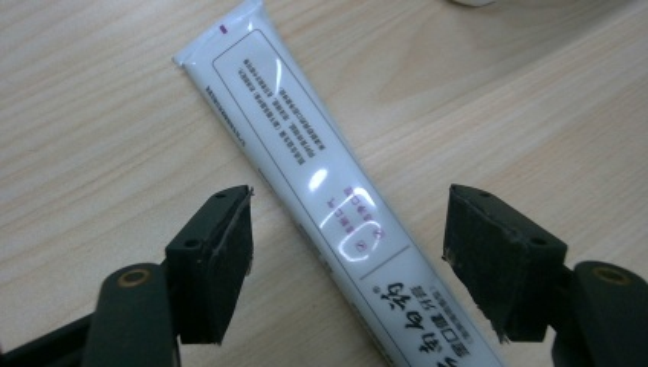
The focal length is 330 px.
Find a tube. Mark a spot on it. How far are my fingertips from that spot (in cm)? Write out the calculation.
Where the fingertips would meet: at (352, 205), depth ≈ 11.4 cm
Tube: at (329, 190), depth ≈ 11.3 cm
Forward = object depth - fingertip depth = 11.3 - 11.4 = -0.1 cm
Right of the fingertips ≈ -0.8 cm
Down from the fingertips ≈ -0.5 cm
Total distance = √(forward² + right² + down²) = √((-0.1)² + (-0.8)² + (-0.5)²) = 0.9 cm
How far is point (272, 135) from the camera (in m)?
0.122
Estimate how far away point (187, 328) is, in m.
0.068
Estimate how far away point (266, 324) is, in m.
0.121
